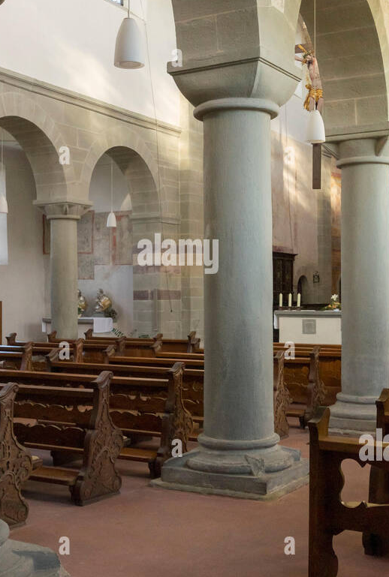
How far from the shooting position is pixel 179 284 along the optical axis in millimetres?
16716

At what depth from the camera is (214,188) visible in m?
6.36

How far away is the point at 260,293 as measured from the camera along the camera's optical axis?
250 inches

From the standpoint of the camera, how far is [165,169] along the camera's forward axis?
54.4 ft

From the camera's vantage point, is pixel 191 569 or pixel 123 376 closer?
pixel 191 569

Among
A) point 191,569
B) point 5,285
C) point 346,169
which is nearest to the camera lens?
point 191,569

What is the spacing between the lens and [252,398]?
6.26 m

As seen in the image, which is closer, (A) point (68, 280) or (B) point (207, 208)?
(B) point (207, 208)

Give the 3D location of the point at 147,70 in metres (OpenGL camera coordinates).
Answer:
(-0.94, 4.37, -16.31)

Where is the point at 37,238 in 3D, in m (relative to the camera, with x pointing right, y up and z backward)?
(-3.90, 1.25, -20.13)

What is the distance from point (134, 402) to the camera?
720 cm

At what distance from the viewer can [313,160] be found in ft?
72.2

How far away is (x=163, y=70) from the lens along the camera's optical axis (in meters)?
16.4

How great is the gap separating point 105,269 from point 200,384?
11.8 meters

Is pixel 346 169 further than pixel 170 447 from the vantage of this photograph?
Yes

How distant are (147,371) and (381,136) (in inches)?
152

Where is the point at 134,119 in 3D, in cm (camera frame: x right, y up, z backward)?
(-117, 326, -1572)

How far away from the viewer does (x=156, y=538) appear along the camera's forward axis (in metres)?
5.04

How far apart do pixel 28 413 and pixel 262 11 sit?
3.67m

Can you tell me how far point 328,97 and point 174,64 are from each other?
11.1ft

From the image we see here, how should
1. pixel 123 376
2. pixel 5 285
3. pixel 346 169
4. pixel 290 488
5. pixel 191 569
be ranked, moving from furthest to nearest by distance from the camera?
pixel 5 285 > pixel 346 169 > pixel 123 376 > pixel 290 488 > pixel 191 569

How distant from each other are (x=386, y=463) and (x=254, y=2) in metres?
3.90

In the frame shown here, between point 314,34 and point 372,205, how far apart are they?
206 centimetres
